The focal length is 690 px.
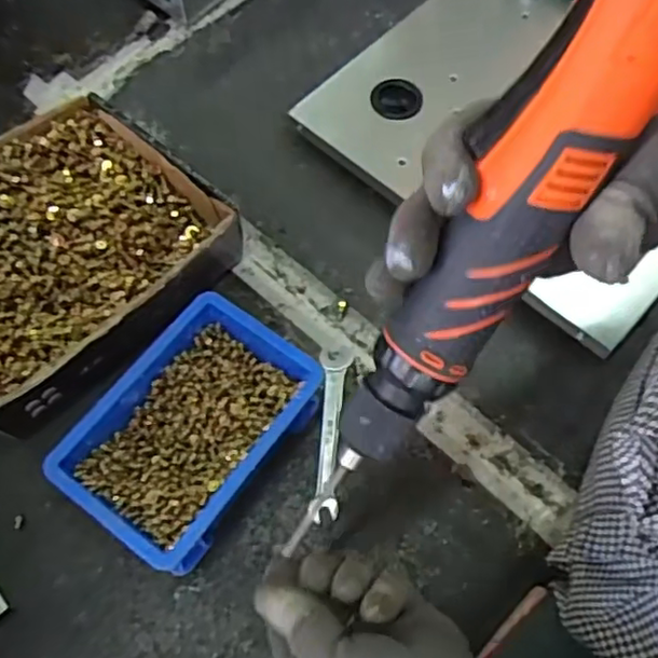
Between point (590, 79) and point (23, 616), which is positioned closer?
point (590, 79)

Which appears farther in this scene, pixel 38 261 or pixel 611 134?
pixel 38 261

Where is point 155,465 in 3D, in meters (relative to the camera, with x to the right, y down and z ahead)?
(-0.107, 0.084, 0.429)

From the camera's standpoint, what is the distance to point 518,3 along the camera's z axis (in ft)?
2.069

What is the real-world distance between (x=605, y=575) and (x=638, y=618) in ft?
0.080

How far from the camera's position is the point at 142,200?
51.5cm

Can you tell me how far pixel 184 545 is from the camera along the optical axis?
379 millimetres

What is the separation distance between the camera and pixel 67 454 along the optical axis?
0.401 metres

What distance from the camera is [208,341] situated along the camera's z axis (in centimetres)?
45.4

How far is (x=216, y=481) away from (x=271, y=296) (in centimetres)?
14.9

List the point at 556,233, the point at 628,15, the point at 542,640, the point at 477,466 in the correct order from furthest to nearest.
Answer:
the point at 477,466 → the point at 542,640 → the point at 556,233 → the point at 628,15

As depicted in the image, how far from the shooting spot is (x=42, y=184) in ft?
1.672

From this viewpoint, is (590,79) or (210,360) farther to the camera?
(210,360)

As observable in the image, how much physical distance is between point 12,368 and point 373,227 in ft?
0.894

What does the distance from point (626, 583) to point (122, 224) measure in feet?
1.287

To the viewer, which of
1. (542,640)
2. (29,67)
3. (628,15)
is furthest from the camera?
(29,67)

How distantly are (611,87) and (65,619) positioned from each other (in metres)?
0.400

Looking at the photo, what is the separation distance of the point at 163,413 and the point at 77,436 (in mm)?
54

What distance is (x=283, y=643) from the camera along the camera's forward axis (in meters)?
0.359

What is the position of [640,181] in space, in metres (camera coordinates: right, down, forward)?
(0.115, -0.054, 0.256)

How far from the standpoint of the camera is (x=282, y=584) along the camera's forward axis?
364 millimetres

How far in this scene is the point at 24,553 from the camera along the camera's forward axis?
0.427 metres

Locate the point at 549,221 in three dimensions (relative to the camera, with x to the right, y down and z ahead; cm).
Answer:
(8.1, -3.9, 25.3)
